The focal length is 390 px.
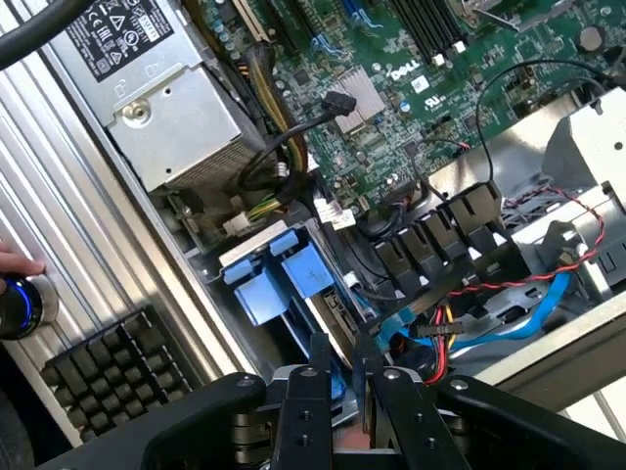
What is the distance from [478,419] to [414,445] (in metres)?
0.030

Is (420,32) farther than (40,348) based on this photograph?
No

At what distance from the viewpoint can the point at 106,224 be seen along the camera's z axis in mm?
386

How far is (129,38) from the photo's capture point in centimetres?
20.4

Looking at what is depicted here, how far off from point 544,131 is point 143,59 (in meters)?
0.345

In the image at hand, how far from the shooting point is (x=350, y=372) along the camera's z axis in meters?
0.243

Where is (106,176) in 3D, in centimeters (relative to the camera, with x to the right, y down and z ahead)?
(-20.6, -6.2, 38.0)

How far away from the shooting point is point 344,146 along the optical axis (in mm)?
355

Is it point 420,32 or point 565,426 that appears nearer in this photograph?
point 565,426

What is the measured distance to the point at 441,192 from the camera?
368 mm

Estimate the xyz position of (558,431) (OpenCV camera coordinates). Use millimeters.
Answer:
(53, 42, 82)

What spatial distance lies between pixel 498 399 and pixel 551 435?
0.049ft

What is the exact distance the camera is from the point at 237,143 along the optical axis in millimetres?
221

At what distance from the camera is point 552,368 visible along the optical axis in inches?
8.37

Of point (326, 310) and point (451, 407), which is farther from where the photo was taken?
point (326, 310)

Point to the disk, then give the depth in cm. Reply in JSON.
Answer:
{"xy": [331, 319], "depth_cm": 23.1}

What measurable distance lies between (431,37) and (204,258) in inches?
10.87

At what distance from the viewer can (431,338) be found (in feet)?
0.631
